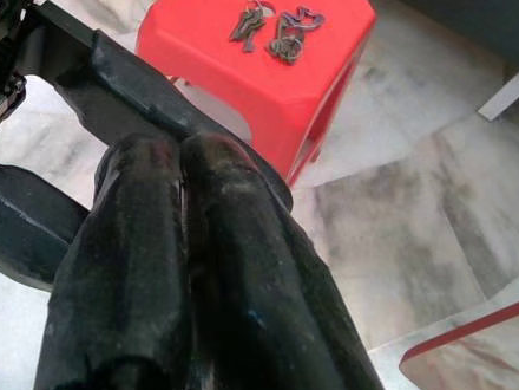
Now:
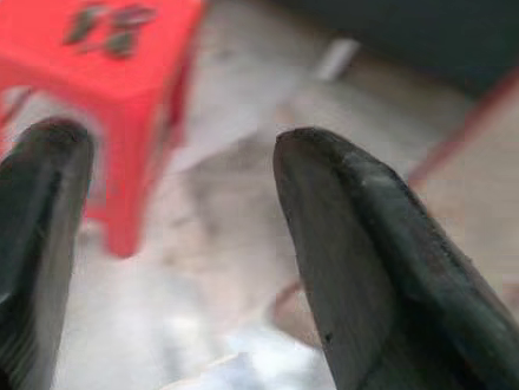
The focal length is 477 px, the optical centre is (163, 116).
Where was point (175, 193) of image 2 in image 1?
[302, 207]
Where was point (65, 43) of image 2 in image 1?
[228, 39]
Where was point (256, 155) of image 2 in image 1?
[395, 185]
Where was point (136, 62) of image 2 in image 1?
[297, 68]
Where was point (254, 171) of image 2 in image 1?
[390, 202]
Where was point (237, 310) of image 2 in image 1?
hidden
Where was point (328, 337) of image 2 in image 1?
on the gripper
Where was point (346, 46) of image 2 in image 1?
out of view
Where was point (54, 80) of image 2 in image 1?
[213, 76]
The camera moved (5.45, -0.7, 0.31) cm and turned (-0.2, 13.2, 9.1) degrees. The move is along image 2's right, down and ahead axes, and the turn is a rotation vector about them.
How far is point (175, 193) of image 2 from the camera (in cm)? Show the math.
Same point in image 1: (302, 207)
Lens distortion: small
Corrected for the turn = (302, 207) rotated by (0.2, -13.2, -9.1) degrees = (201, 188)
Parallax in x = 201 - 175 = 26 px
Pixels from centre = 201 - 163 = 38 px
Depth = (focal length · move right - pixels from centre · move ahead) / parallax = (477 · 5.45 - 38 · 0.31) / 26 = (2599.65 - 11.78) / 26 = 2587.87 / 26 = 99.5 cm
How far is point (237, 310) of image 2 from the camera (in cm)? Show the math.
Same point in image 1: hidden, so can't triangulate
Depth by eye ≈ 89.4 cm
